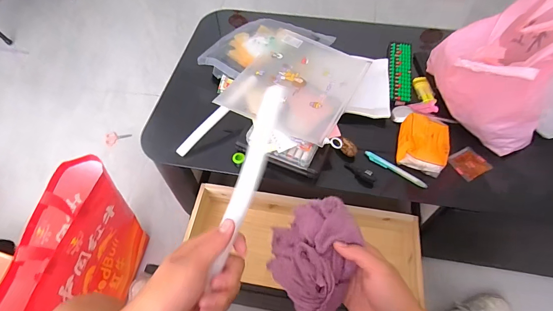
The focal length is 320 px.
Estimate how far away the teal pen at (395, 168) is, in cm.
67.8
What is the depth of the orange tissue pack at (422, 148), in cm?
68.1
